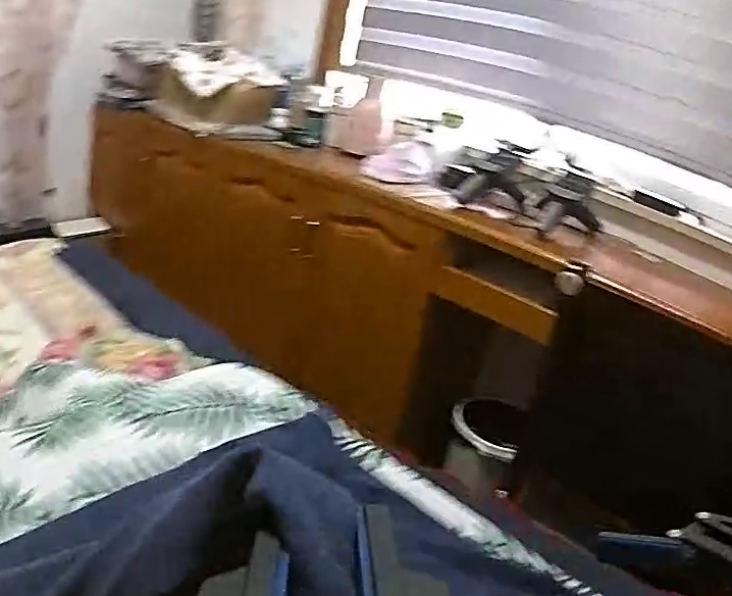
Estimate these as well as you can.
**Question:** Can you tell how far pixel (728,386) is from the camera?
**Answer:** About 0.67m

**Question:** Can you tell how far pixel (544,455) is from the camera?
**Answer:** About 0.90m

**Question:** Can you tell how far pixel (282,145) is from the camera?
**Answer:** About 1.71m

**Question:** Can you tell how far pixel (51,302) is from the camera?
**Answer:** About 1.12m

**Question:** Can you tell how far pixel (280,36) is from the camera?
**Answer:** About 1.98m

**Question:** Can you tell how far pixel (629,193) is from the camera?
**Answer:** About 1.43m

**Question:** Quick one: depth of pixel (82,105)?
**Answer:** About 1.99m

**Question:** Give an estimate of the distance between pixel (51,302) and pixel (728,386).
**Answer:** About 1.15m

